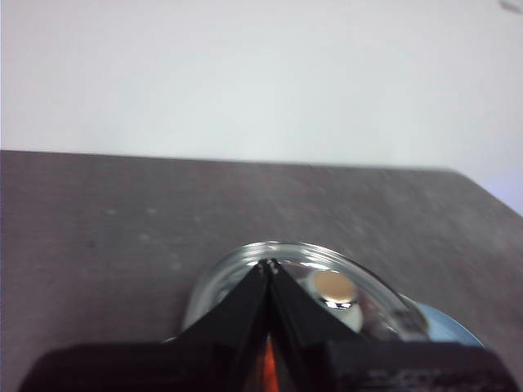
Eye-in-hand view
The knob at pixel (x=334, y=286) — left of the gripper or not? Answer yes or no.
No
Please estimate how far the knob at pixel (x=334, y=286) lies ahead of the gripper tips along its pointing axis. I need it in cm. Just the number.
15.3
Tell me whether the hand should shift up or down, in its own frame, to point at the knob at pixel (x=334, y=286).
down
